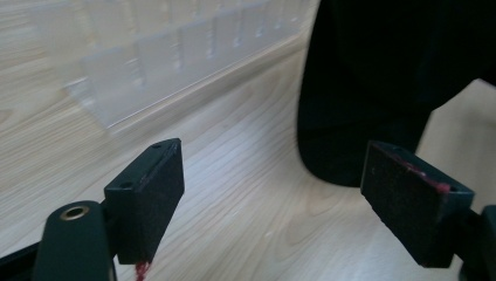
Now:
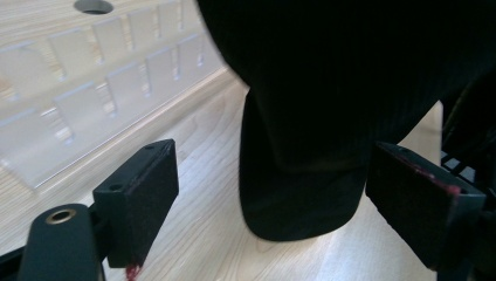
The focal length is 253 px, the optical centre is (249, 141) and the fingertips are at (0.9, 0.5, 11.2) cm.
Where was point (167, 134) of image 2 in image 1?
[222, 98]
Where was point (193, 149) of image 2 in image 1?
[248, 113]
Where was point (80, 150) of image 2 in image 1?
[148, 98]
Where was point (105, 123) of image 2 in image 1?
[171, 78]
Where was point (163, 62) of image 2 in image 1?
[228, 29]
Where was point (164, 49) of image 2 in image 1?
[230, 17]
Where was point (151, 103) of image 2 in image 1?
[211, 68]
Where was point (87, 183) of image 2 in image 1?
[149, 131]
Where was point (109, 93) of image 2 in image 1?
[178, 52]
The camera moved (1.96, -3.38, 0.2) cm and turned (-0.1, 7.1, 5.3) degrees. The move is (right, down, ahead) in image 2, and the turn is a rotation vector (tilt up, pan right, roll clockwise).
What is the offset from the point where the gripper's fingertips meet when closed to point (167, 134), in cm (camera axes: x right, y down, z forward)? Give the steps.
In image 1: (222, 98)
Lens distortion: small
Corrected for the turn = (222, 98) rotated by (0.1, -7.1, -5.3) degrees = (186, 101)
Shift in y = 101 - 134 = -33 px
Pixels from centre = 101 - 141 = -40 px
Depth = (focal length * move down - pixels from centre * move ahead) / shift = (253 * (-3.38) - (-40) * 0.2) / (-33) = (-855.14 - (-8)) / (-33) = -847.14 / (-33) = 25.7 cm
Right of the camera = (x - centre x) * depth / focal length = (167 - 249) * 25.7 / 253 = -8.3 cm
Down from the camera = (y - centre y) * depth / focal length = (134 - 141) * 25.7 / 253 = -0.7 cm
Offset = (right, down, depth) - fingertips = (-8.3, -0.7, 25.7) - (0.9, 0.5, 11.2) = (-9.2, -1.2, 14.5) cm
Is that point where the fingertips would close? no
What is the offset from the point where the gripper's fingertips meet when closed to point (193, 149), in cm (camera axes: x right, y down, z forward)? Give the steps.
In image 1: (248, 113)
Lens distortion: small
Corrected for the turn = (248, 113) rotated by (0.1, -7.1, -5.3) degrees = (214, 114)
Shift in y = 114 - 149 = -35 px
Pixels from centre = 114 - 141 = -27 px
Depth = (focal length * move down - pixels from centre * move ahead) / shift = (253 * (-3.38) - (-27) * 0.2) / (-35) = (-855.14 - (-5.4)) / (-35) = -849.74 / (-35) = 24.3 cm
Right of the camera = (x - centre x) * depth / focal length = (193 - 249) * 24.3 / 253 = -5.4 cm
Down from the camera = (y - centre y) * depth / focal length = (149 - 141) * 24.3 / 253 = 0.8 cm
Offset = (right, down, depth) - fingertips = (-5.4, 0.8, 24.3) - (0.9, 0.5, 11.2) = (-6.3, 0.3, 13.1) cm
Is that point where the fingertips would close? no
